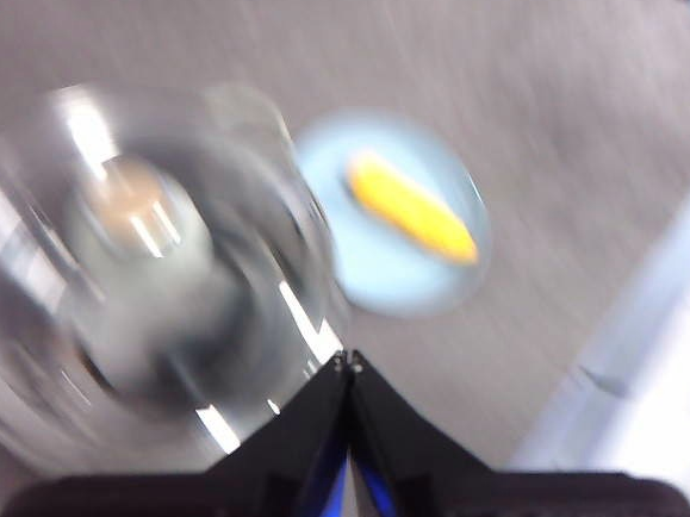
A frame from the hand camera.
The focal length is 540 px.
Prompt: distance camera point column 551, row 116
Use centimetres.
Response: Somewhere near 66.1 cm.

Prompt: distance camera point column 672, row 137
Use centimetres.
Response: Somewhere near 67.1 cm.

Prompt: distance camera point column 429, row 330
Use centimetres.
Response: Somewhere near 50.7 cm.

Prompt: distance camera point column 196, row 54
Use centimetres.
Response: Somewhere near 63.4 cm.

